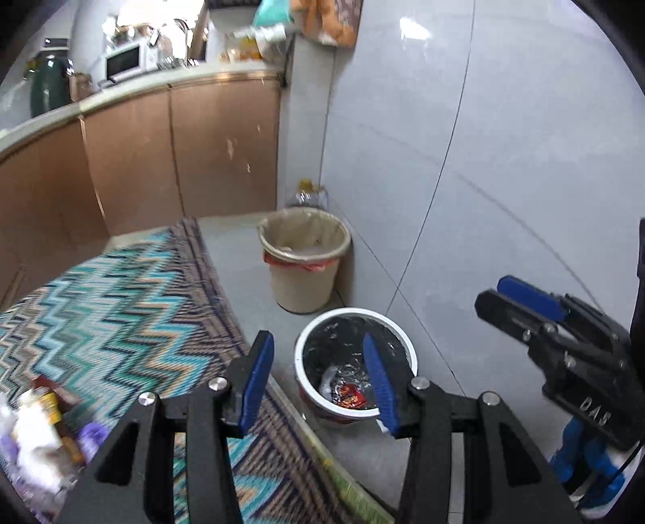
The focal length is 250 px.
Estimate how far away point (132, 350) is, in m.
0.20
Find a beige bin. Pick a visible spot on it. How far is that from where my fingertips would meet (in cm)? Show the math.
Where the fingertips would meet: at (318, 335), depth ≈ 13.1 cm
Beige bin: at (305, 241), depth ≈ 86.4 cm
Ahead = object depth − fingertip depth = 86.4 − 13.1 = 73.3 cm
Right of the fingertips ≈ -4.7 cm
Down from the fingertips ≈ -13.9 cm
Total distance = √(ahead² + right² + down²) = √(73.3² + (-4.7)² + (-13.9)²) = 74.8 cm
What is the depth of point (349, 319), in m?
0.54
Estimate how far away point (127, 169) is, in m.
0.75
